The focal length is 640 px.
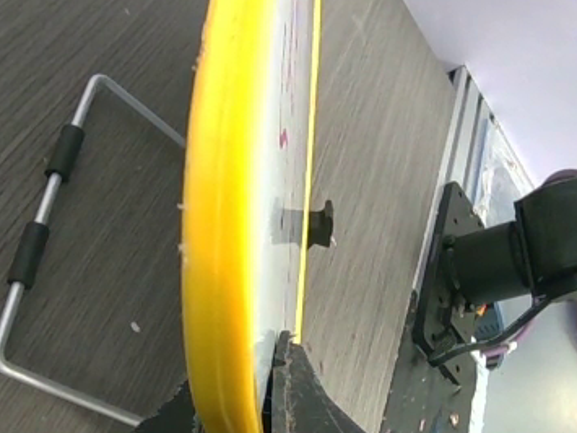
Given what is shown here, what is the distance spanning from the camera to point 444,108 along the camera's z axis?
2.242ft

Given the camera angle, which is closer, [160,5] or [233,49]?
[233,49]

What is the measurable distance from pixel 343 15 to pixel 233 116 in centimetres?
50.9

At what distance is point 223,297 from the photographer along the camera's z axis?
0.073 m

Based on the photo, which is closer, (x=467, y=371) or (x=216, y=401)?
(x=216, y=401)

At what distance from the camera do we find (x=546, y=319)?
0.738 m

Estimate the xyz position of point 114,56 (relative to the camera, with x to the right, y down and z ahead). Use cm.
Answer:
(-8.8, -8.0, 32.6)

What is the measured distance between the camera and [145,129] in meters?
0.328

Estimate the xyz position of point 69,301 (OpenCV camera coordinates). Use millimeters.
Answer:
(-92, 35, 260)

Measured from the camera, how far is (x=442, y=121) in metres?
0.668

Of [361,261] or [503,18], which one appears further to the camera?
[503,18]

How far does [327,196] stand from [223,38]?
1.212 ft

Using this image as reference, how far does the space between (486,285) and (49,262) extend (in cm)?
37.5

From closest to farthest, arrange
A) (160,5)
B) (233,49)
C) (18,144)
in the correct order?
(233,49)
(18,144)
(160,5)

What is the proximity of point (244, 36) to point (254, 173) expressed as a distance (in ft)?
0.055

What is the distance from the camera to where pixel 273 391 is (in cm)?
10.7

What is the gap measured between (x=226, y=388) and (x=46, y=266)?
7.96 inches

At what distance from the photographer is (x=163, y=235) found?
1.030 ft

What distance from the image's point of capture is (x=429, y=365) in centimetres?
48.6

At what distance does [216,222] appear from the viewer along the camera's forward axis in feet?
0.236

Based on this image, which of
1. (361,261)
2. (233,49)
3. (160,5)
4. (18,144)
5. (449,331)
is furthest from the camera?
(449,331)

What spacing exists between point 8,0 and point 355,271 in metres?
0.269

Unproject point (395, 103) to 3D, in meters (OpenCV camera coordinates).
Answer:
(0.095, -0.100, 0.588)
